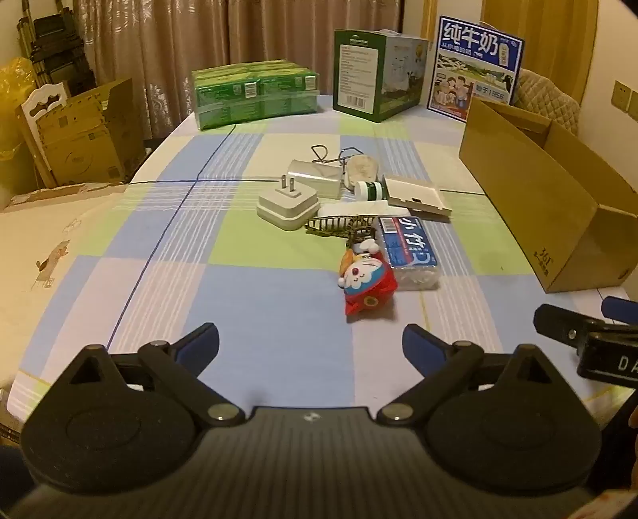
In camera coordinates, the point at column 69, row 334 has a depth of 0.224 metres.
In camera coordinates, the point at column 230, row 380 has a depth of 0.214 metres.
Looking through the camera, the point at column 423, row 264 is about 0.268 metres away.
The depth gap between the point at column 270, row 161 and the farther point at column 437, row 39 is 0.106 metres.
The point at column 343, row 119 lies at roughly 0.607 metres from the camera.
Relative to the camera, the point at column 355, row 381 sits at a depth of 0.217 metres.
